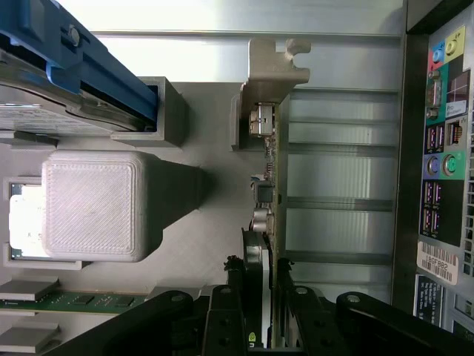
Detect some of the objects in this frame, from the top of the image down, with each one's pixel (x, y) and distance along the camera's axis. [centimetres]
- white plastic box: [117, 206], 7.2 cm
- green RAM module: [55, 301], 20.1 cm

